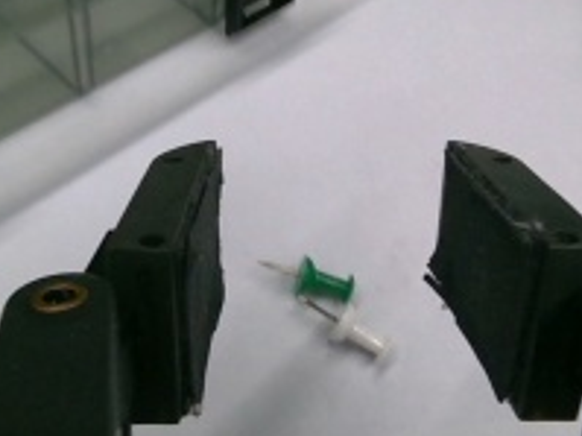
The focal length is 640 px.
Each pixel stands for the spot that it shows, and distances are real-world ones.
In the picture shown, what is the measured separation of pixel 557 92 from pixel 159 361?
183 mm

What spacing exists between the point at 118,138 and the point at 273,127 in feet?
0.139

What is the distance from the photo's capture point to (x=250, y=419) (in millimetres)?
133

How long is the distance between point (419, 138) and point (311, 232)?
0.049 meters

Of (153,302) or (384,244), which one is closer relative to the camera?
(153,302)

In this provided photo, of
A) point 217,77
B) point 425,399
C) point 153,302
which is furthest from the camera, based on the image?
point 217,77

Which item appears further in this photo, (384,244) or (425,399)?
(384,244)

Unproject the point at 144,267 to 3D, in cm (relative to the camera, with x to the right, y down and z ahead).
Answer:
(-1.5, 0.5, 6.6)

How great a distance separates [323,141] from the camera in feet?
0.585

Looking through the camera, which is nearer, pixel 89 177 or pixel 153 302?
pixel 153 302

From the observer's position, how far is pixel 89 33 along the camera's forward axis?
154mm

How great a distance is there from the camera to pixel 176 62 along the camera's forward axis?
185 millimetres

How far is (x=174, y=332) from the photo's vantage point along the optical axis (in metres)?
0.068

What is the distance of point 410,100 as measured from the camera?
0.194 metres

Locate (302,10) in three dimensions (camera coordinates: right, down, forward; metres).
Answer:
(0.004, -0.069, 0.208)

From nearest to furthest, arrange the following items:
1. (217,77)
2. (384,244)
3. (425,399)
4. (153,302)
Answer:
1. (153,302)
2. (425,399)
3. (384,244)
4. (217,77)

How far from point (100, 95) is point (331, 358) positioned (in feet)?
0.309

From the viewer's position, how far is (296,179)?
0.556ft

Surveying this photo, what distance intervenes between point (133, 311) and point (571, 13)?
0.224m

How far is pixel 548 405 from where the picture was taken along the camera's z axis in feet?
0.236

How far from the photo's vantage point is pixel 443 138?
18.7 cm

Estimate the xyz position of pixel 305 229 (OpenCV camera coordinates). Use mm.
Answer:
(4, 3, 161)
